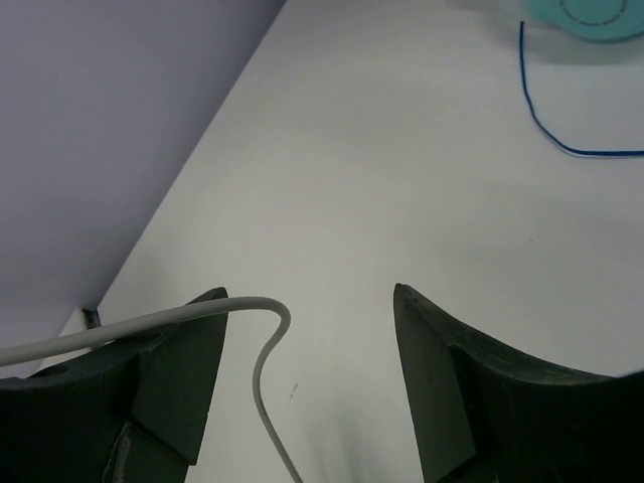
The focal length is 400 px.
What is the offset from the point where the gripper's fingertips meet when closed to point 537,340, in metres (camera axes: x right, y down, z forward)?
(0.115, 0.030, 0.053)

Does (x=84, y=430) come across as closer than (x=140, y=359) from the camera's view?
Yes

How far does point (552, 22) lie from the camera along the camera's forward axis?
0.784 ft

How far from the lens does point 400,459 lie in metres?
0.22

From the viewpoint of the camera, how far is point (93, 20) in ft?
1.78

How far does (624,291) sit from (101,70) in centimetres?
66.2

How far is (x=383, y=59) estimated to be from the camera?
38.1 centimetres

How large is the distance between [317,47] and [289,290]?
310 millimetres

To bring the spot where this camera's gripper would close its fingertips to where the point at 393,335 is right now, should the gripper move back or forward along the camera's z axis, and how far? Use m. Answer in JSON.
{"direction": "forward", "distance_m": 0.109}

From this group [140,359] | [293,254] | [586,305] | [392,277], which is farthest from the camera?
[293,254]

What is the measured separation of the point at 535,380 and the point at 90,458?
7.4 cm

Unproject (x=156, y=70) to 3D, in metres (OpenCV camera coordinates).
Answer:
(-0.258, -0.267, 0.607)

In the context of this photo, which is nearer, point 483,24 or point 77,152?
point 483,24

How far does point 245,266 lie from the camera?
0.40 metres

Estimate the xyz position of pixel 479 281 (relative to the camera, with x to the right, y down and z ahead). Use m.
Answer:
(0.092, 0.022, 0.234)

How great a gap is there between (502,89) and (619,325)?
175 millimetres

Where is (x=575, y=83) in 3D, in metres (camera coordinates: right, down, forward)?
(0.155, -0.100, 0.242)

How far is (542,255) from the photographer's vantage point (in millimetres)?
216

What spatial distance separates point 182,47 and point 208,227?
32.3 centimetres

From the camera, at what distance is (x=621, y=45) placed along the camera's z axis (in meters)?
0.23

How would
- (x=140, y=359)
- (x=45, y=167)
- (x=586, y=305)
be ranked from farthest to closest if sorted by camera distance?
1. (x=45, y=167)
2. (x=586, y=305)
3. (x=140, y=359)

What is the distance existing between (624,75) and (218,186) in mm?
418

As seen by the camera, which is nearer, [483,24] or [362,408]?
[362,408]

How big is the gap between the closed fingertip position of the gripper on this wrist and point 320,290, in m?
0.17

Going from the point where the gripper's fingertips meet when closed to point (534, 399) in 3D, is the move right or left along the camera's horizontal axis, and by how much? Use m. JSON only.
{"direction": "right", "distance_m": 0.033}

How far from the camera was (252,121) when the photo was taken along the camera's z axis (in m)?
0.52

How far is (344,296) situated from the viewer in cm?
29.9
